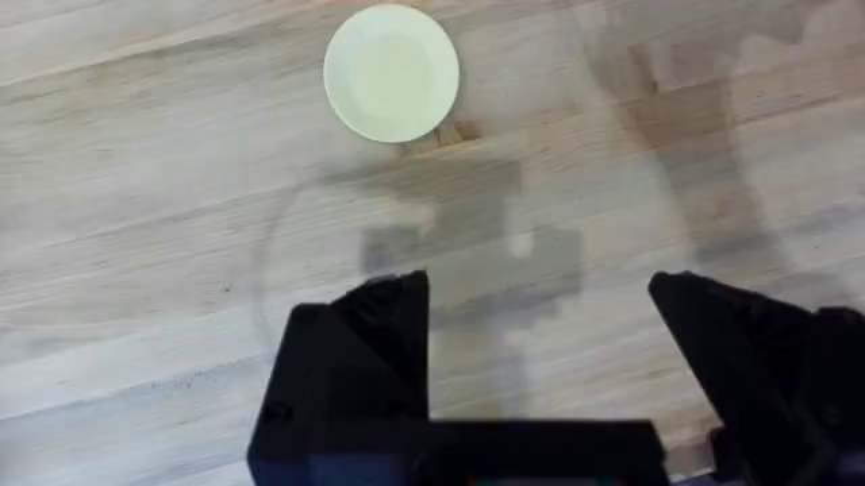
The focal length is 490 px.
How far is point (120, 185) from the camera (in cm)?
42.4
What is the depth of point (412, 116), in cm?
42.6
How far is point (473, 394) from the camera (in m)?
0.454
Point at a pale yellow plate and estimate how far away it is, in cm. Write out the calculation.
Position in the image: (392, 72)
Opposite edges: (323, 74), (460, 74)
Span in the image = 460 - 323 = 137 px
Actual span: about 11.7 cm
Depth = focal length * actual span / span in the image = 490 * 11.7 / 137 = 41.8 cm
